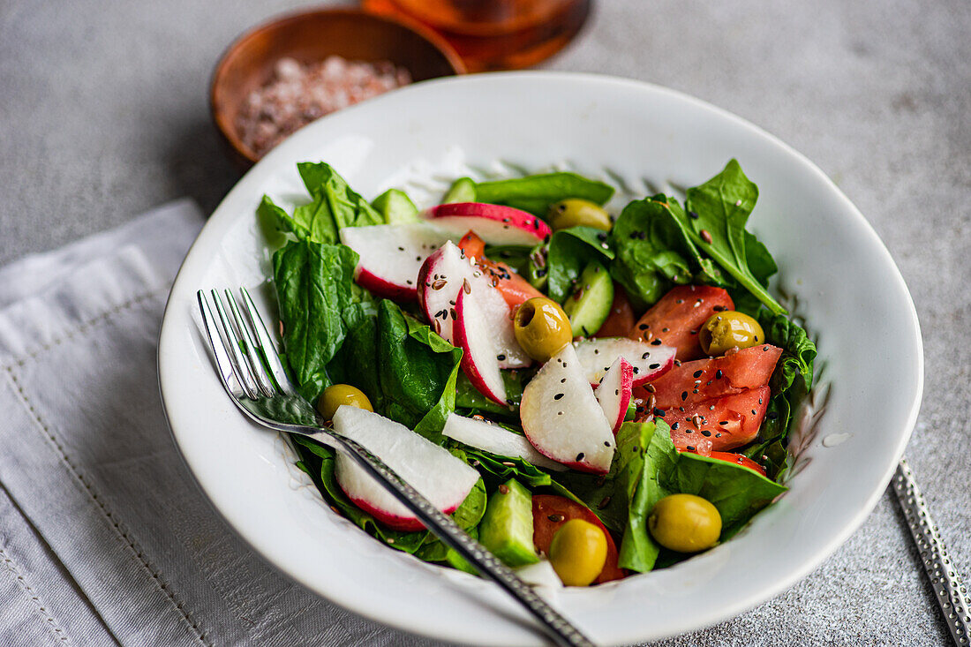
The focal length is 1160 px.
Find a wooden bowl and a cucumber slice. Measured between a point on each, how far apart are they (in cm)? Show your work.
Wooden bowl: pixel (317, 48), depth ≈ 51.2 cm
Cucumber slice: pixel (510, 524), depth ≈ 31.5 cm
Gap across the image ≈ 19.5 cm
Depth gap = 51.2 − 31.5 = 19.7 cm
Distance = √(gap across the image² + depth gap²) = √(19.5² + 19.7²) = 27.7 cm
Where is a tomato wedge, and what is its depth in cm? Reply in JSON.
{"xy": [716, 376], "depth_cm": 34.7}
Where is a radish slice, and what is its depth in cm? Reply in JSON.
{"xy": [403, 462], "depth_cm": 32.3}
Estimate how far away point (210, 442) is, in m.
0.317
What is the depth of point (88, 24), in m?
0.565
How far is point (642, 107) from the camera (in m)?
0.402
